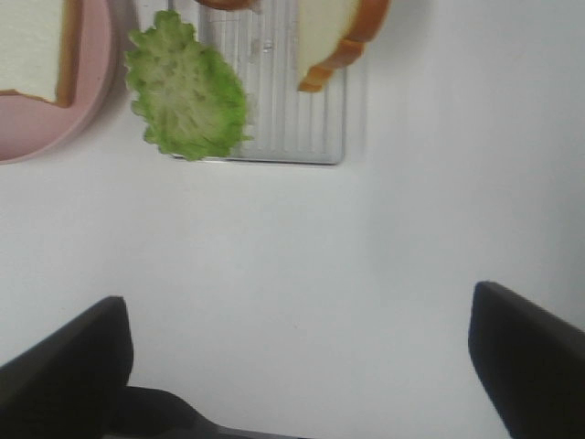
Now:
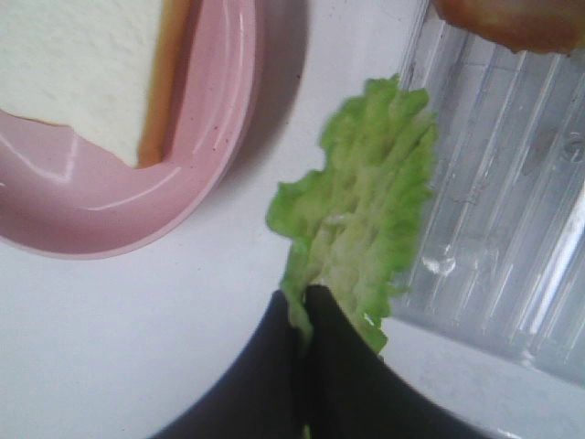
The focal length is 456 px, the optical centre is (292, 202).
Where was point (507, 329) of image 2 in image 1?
[270, 144]
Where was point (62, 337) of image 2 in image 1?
[14, 249]
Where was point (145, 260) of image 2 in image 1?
[67, 173]
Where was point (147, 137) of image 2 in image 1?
[60, 87]
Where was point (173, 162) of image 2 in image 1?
[76, 104]
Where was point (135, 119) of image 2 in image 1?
[52, 75]
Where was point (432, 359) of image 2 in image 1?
[241, 174]
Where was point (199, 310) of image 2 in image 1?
[106, 194]
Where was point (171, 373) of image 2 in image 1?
[94, 245]
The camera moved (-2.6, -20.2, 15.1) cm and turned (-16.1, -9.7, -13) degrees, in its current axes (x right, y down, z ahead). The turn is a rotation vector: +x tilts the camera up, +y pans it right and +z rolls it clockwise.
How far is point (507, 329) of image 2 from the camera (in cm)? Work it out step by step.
In image 1: (270, 144)
Lens distortion: small
Without the rotation = (270, 144) rotated by (16.1, 9.7, 13) degrees = (379, 10)
Shift in y = 10 - 329 = -319 px
Pixels from centre = 10 - 202 = -192 px
Depth = (focal length × move down - pixels from centre × move ahead) / shift = (456 × (-20.2) - (-192) × 15.1) / (-319) = (-9211.2 - (-2899.2)) / (-319) = -6312 / (-319) = 19.8 cm
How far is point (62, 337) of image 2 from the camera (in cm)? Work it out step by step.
In image 1: (14, 249)
Lens distortion: small
Without the rotation = (14, 249) rotated by (16.1, 9.7, 13) degrees = (116, 70)
Shift in y = 70 - 337 = -267 px
Pixels from centre = 70 - 202 = -132 px
Depth = (focal length × move down - pixels from centre × move ahead) / shift = (456 × (-20.2) - (-132) × 15.1) / (-267) = (-9211.2 - (-1993.2)) / (-267) = -7218 / (-267) = 27.0 cm
